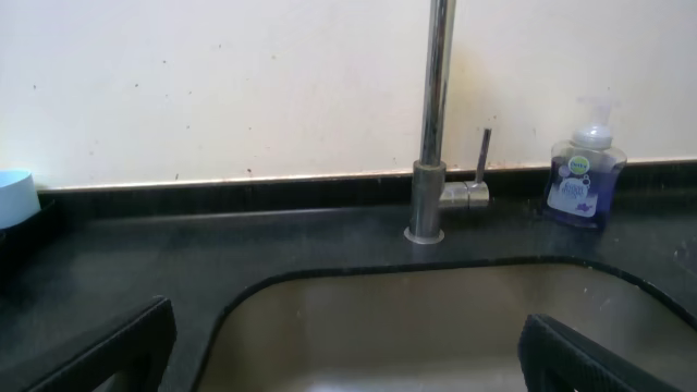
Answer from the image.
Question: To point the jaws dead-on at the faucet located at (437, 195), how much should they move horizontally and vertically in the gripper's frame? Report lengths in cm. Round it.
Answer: right by 11 / down by 13

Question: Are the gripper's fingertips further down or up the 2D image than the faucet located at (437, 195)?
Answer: down

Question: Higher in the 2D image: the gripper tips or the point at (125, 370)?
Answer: the gripper tips

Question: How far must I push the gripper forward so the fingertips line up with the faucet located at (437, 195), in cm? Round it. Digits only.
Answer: 33

